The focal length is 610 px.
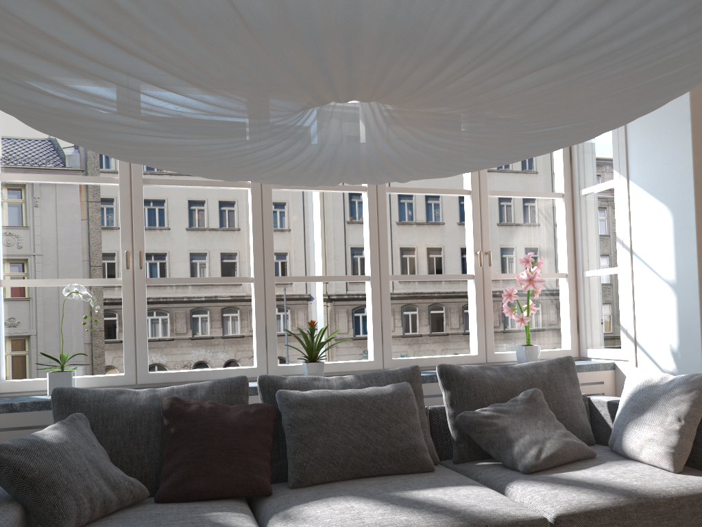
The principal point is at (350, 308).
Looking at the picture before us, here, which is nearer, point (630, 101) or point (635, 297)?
point (630, 101)

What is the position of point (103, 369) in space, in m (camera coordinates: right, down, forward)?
(-22.62, 5.51, 55.33)

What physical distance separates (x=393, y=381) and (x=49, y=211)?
5982 centimetres

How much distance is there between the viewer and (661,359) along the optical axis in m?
3.36

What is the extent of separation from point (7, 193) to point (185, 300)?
18.2 m

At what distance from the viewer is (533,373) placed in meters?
3.18

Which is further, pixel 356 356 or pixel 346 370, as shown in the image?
pixel 356 356

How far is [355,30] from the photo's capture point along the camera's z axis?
710mm

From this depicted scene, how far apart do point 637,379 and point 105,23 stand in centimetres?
285

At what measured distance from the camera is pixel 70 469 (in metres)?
2.13

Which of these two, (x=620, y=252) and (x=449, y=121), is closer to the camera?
(x=449, y=121)

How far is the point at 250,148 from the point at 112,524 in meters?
1.56

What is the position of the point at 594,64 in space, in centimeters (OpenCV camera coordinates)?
(34, -34, 84)

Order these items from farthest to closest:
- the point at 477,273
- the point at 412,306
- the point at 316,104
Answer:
1. the point at 412,306
2. the point at 477,273
3. the point at 316,104

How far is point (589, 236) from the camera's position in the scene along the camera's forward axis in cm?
2950

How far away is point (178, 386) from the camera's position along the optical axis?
2.71m

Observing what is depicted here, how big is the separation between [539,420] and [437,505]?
0.90 metres

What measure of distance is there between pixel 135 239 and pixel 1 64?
2.43 metres

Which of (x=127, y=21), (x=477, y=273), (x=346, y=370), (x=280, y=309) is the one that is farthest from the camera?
(x=280, y=309)

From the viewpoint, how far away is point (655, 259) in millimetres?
3378

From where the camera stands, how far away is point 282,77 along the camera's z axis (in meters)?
0.81

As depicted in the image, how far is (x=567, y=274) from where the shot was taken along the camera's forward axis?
3996 mm

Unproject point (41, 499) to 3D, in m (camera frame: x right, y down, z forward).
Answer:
(-1.03, 0.63, 2.01)
